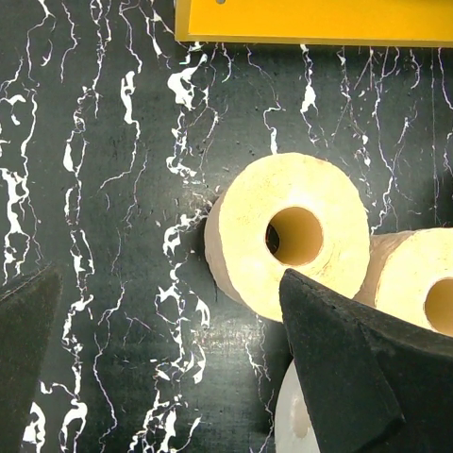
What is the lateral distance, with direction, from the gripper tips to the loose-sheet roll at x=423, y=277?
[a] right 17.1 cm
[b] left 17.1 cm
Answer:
[a]
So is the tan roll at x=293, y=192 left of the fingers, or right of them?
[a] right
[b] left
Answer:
[a]
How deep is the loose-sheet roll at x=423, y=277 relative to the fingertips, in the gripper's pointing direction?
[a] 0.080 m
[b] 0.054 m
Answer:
[b]
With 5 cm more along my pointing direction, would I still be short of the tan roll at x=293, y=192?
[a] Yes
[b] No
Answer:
[a]
